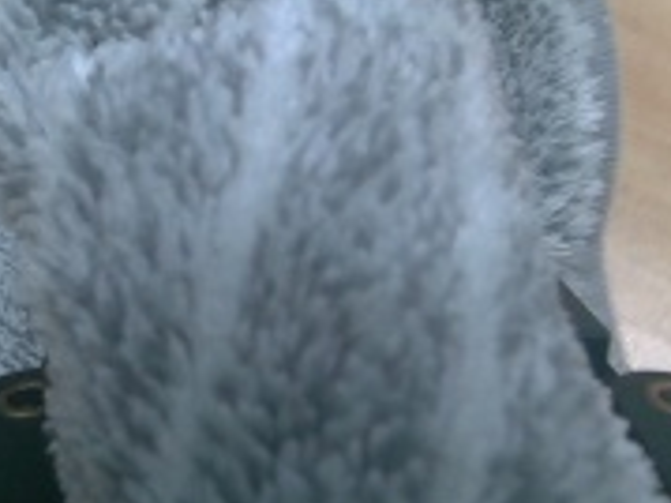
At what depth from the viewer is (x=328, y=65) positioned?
66 mm

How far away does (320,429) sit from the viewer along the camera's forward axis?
2.35 inches

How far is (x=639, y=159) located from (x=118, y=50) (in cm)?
12.3

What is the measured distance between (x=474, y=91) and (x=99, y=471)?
0.043m

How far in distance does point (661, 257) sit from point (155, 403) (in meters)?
0.124

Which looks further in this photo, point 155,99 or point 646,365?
point 646,365

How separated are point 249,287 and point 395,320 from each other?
0.037ft

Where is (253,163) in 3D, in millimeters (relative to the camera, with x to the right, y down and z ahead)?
(-7, -7, 64)

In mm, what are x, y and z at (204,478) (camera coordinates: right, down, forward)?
(-10, 17, 61)

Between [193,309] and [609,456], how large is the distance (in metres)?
0.035

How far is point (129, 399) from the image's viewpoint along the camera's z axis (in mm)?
63

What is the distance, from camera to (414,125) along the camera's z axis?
0.215ft

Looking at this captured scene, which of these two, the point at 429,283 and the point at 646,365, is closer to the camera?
the point at 429,283

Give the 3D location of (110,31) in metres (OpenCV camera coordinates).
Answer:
(-0.021, -0.020, 0.072)

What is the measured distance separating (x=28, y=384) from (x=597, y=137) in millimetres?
118

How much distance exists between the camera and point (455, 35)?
0.226 feet

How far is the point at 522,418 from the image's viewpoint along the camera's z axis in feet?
0.205

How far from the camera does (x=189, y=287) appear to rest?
0.207 ft

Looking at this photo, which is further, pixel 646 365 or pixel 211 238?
pixel 646 365

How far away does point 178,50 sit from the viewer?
6.8 centimetres

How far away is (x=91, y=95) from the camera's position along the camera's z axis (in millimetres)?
68
